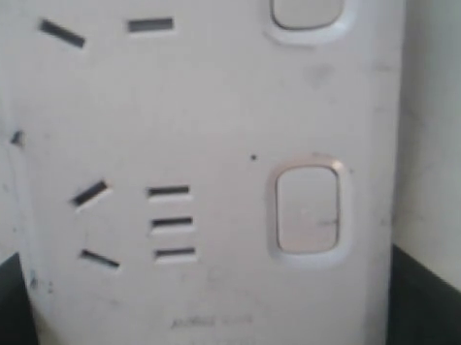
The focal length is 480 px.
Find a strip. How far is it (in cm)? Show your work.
Pixel: (207, 124)
Endpoints: (11, 162), (395, 162)
Apparent size = 395 − 11 = 384 px
Actual size ≈ 5.6 cm
Depth = focal length × actual size / apparent size = 480 × 5.6 / 384 = 7.0 cm
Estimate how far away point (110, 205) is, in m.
0.07
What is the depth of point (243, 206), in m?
0.07
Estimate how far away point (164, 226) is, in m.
0.07
